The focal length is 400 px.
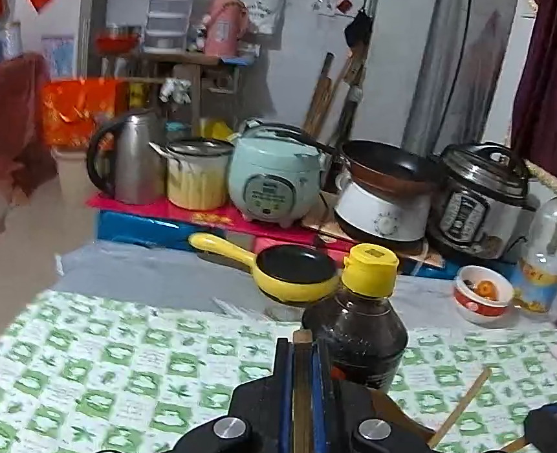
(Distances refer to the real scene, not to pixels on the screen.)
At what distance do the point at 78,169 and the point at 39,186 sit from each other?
43.0cm

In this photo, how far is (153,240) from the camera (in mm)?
898

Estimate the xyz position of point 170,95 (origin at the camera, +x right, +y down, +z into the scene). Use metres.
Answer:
(-0.529, -0.640, 1.822)

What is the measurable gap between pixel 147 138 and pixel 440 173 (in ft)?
2.283

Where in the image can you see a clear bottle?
[550,251]

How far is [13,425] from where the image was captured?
32.2 centimetres

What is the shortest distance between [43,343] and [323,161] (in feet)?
2.234

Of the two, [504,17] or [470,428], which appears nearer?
[470,428]

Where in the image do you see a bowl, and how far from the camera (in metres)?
(482, 293), 0.666 metres

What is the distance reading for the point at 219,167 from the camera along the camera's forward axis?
0.906 meters

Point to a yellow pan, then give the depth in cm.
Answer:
[288, 267], 68.3 cm

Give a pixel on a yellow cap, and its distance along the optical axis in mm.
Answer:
(371, 274), 233 mm

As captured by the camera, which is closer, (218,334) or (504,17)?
(218,334)

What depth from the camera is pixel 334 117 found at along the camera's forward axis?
224.9cm

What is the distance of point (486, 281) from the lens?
690 millimetres

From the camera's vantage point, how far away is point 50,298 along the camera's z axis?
1.833 ft

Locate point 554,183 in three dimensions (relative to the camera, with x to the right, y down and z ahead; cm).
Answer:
(67.6, -11.8, 80.8)

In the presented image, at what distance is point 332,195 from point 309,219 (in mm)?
100

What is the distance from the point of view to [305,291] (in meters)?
0.642

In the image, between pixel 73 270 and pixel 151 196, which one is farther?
pixel 151 196

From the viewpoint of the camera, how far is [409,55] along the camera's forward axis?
1945mm
